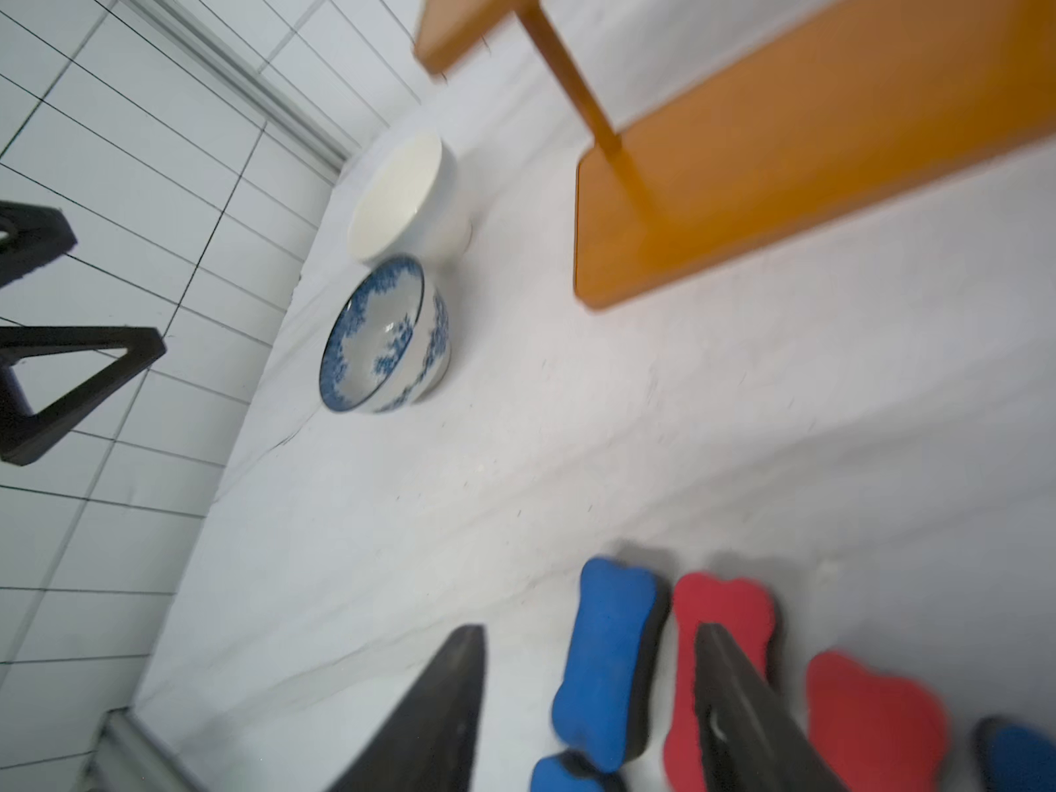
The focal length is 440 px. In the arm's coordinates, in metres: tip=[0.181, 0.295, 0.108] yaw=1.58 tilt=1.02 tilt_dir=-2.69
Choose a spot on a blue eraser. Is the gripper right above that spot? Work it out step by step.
Blue eraser: pixel (625, 595)
Spot straight below the gripper: (745, 633)
Error right in the picture ≈ -0.044 m
Error up in the picture ≈ 0.013 m
Picture right, in the arm's axes = (cos(yaw), sin(yaw)) = (cos(1.58), sin(1.58)) = (-0.009, 1.000)
Picture up, in the arm's axes = (-sin(yaw), cos(yaw)) = (-1.000, -0.009)
Move = error right × picture right + error up × picture up = -0.044 × (-0.009, 1.000) + 0.013 × (-1.000, -0.009) = (-0.013, -0.044) m
New position = tip + move = (0.181, 0.295) + (-0.013, -0.044) = (0.168, 0.251) m
Distance to move = √((-0.013)² + (-0.044)²) = 0.046 m
Lined up (within 0.02 m)? 0.046 ≥ 0.02, so no
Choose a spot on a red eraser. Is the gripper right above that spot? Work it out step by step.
Red eraser: pixel (876, 719)
Spot straight below the gripper: (745, 633)
Error right in the picture ≈ 0.042 m
Error up in the picture ≈ -0.019 m
Picture right, in the arm's axes = (cos(yaw), sin(yaw)) = (cos(1.58), sin(1.58)) = (-0.009, 1.000)
Picture up, in the arm's axes = (-sin(yaw), cos(yaw)) = (-1.000, -0.009)
Move = error right × picture right + error up × picture up = 0.042 × (-0.009, 1.000) + (-0.019) × (-1.000, -0.009) = (0.019, 0.042) m
New position = tip + move = (0.181, 0.295) + (0.019, 0.042) = (0.200, 0.337) m
Distance to move = √(0.019² + 0.042²) = 0.046 m
Lined up (within 0.02 m)? 0.046 ≥ 0.02, so no
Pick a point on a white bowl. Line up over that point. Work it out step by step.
White bowl: pixel (400, 367)
Spot straight below the gripper: (745, 633)
Error right in the picture ≈ -0.190 m
Error up in the picture ≈ 0.142 m
Picture right, in the arm's axes = (cos(yaw), sin(yaw)) = (cos(1.58), sin(1.58)) = (-0.009, 1.000)
Picture up, in the arm's axes = (-sin(yaw), cos(yaw)) = (-1.000, -0.009)
Move = error right × picture right + error up × picture up = -0.190 × (-0.009, 1.000) + 0.142 × (-1.000, -0.009) = (-0.140, -0.191) m
New position = tip + move = (0.181, 0.295) + (-0.140, -0.191) = (0.041, 0.104) m
Distance to move = √((-0.140)² + (-0.191)²) = 0.237 m
Lined up already (within 0.02 m)? 0.237 ≥ 0.02, so no
